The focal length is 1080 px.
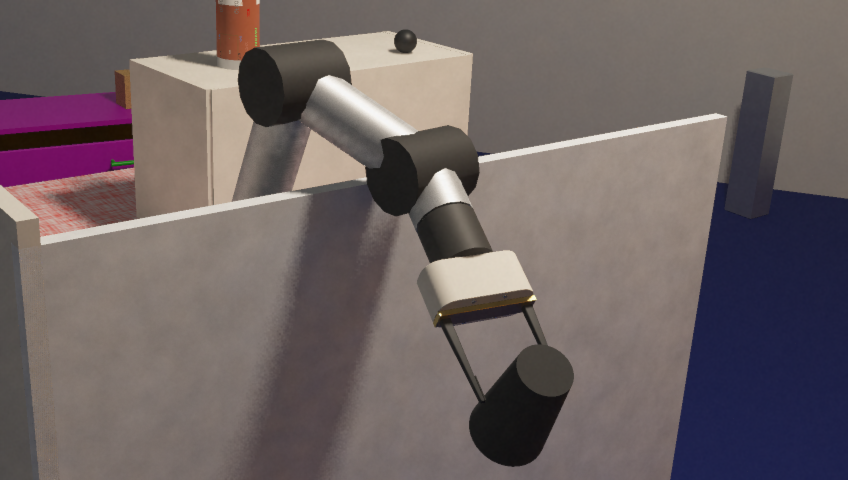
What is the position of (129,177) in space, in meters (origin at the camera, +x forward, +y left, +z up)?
(1.972, 0.535, 0.114)

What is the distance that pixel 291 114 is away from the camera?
1125 millimetres

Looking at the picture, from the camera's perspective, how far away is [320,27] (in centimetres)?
490.1

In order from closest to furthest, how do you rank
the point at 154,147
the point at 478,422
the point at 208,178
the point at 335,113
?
the point at 478,422 < the point at 335,113 < the point at 208,178 < the point at 154,147

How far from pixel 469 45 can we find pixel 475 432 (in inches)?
152.26

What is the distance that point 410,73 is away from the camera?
1785 millimetres

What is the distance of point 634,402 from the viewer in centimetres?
164.2

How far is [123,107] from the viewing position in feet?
9.91

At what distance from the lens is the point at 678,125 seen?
1494mm

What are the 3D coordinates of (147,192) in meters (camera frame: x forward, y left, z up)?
(1.739, 0.443, 0.076)

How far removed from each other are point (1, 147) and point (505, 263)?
223.9cm

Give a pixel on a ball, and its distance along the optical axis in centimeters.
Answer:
(405, 41), 182.4 centimeters

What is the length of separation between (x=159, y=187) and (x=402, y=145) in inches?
28.42

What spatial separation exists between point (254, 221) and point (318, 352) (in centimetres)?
19.1

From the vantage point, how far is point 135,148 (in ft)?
5.71

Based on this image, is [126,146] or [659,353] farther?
[126,146]

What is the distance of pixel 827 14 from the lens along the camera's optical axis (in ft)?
14.17

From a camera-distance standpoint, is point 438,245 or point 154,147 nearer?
point 438,245
